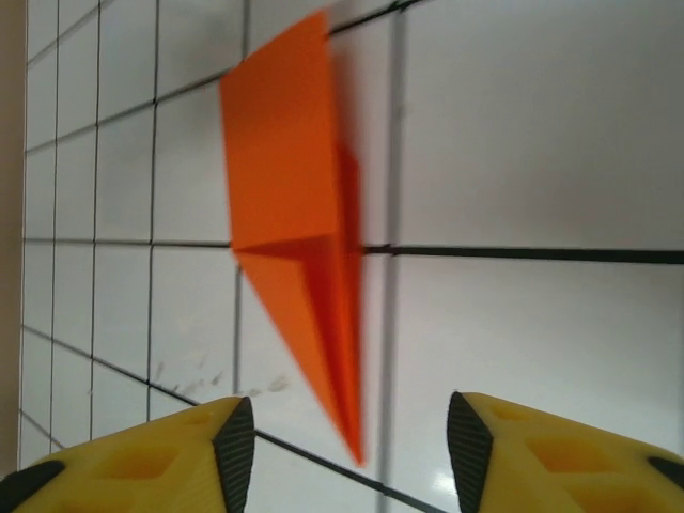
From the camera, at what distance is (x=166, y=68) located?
28.7 centimetres

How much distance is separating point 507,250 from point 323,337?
0.082 metres

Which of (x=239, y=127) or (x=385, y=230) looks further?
(x=239, y=127)

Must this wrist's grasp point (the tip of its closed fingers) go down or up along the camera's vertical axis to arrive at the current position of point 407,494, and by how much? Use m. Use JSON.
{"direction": "down", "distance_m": 0.059}

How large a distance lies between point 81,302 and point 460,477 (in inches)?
15.45

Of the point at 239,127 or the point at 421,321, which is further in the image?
the point at 239,127

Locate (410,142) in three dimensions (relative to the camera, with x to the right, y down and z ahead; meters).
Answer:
(0.028, -0.047, 0.167)

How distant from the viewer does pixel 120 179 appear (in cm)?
33.0

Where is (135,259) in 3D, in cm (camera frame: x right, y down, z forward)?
(-15.5, -0.1, 31.5)

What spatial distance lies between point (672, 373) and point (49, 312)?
0.506 meters

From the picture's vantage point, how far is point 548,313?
0.136 meters

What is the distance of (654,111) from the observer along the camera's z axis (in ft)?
0.388

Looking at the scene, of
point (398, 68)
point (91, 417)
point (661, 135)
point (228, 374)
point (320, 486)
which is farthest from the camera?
point (91, 417)

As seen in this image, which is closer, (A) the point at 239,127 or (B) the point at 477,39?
(B) the point at 477,39

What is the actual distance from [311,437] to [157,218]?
18.5cm

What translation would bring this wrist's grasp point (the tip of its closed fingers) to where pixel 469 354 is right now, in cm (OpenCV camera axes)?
(4.4, -0.1, 5.9)

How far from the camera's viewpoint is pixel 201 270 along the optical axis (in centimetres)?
25.9

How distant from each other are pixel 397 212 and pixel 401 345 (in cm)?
5.4

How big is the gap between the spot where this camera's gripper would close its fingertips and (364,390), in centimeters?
9.2

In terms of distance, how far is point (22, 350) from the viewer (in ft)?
1.617

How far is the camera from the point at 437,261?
160 mm

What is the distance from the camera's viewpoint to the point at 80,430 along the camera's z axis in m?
0.381

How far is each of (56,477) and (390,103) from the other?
0.528ft

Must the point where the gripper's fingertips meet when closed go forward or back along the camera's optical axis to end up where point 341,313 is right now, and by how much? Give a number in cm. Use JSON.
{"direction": "forward", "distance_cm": 8.3}

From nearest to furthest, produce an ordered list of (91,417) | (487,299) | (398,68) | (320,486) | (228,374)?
(487,299) < (398,68) < (320,486) < (228,374) < (91,417)

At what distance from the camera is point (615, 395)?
124mm

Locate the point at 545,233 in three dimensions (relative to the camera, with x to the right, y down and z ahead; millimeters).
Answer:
(66, -9, 136)
